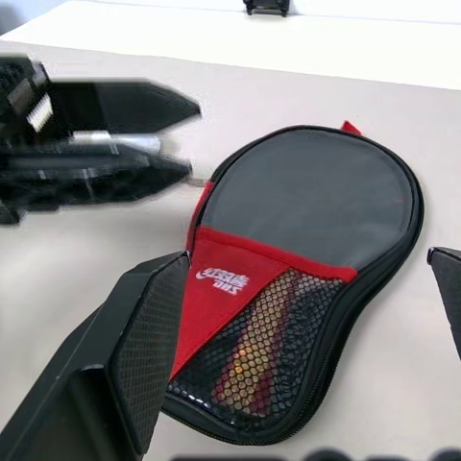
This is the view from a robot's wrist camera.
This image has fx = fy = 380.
The case near (307, 218) — how wide is it in reality?
Answer:
13.7 cm.
